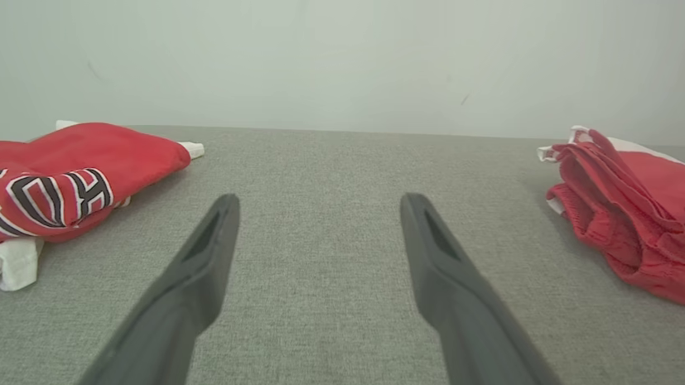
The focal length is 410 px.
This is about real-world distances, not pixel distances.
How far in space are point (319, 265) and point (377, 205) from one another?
81 millimetres

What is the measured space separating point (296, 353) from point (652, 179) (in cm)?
29.0

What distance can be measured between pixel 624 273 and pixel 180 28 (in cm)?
57.3

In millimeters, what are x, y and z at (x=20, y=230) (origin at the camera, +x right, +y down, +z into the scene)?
(-191, 23, 223)

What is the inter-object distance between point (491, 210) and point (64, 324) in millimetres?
300

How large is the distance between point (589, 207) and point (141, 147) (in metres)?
0.34

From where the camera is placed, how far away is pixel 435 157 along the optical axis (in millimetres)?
410

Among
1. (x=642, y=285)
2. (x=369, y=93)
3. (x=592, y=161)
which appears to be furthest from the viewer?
(x=369, y=93)

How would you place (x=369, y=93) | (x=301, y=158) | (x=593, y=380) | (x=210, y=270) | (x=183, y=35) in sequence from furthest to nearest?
(x=369, y=93), (x=183, y=35), (x=301, y=158), (x=593, y=380), (x=210, y=270)

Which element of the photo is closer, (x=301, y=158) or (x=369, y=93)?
(x=301, y=158)

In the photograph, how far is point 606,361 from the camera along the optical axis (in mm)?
224

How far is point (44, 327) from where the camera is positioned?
20.9cm

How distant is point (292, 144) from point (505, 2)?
1.295ft

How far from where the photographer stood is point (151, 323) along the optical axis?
6.6 centimetres

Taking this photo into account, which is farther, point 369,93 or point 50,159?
point 369,93

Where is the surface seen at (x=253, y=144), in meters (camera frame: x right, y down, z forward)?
(-0.092, -0.049, 0.407)

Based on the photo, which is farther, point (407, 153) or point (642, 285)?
point (407, 153)

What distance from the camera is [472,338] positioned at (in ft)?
0.23

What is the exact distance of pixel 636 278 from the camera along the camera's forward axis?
0.852 feet

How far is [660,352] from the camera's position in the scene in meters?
0.23

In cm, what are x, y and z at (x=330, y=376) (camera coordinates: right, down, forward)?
(-0.6, 9.0, 20.2)

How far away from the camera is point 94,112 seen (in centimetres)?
59.2

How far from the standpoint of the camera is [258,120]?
62.4 centimetres
